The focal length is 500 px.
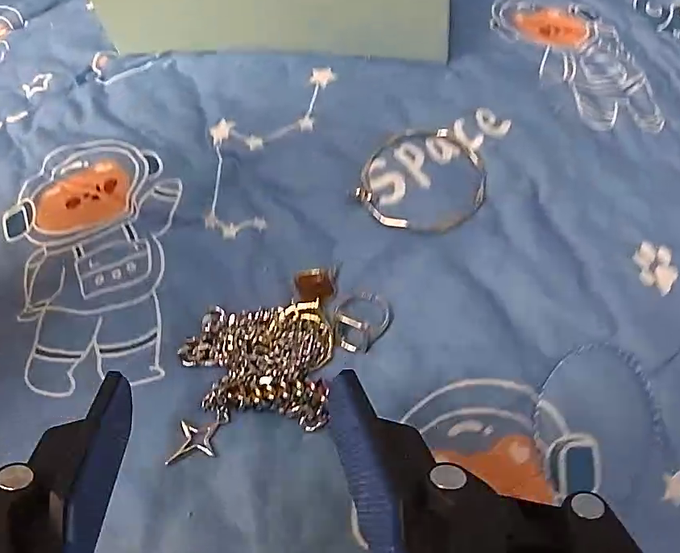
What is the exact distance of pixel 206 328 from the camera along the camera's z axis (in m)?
0.167

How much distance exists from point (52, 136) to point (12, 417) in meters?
0.154

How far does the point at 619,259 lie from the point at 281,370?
135mm

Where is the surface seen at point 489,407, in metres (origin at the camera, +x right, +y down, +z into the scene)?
(0.049, 0.042, 0.152)

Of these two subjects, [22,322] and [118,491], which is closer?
[118,491]

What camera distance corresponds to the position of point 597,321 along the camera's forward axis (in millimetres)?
163

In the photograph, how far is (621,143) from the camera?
0.648 feet

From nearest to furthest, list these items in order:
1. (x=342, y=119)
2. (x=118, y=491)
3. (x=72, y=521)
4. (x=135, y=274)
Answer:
(x=72, y=521), (x=118, y=491), (x=135, y=274), (x=342, y=119)

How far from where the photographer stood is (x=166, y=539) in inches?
5.09

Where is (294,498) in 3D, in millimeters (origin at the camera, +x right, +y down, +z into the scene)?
(-11, 67, 138)

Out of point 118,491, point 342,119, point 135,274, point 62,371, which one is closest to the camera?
point 118,491

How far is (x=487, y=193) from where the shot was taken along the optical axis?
0.190m

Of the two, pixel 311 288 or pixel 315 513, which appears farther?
pixel 311 288

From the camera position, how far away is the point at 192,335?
165 millimetres

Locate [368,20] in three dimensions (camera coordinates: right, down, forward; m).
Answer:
(0.019, -0.121, 0.217)

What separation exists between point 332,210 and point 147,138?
0.100 m

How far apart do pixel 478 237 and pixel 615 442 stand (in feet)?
0.295

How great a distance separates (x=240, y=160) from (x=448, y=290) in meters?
0.103

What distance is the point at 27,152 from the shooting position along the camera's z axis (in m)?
0.218

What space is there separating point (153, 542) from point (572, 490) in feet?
0.431

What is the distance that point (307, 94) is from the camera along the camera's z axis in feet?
0.730

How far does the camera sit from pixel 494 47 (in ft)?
0.760

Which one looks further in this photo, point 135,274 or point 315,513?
point 135,274
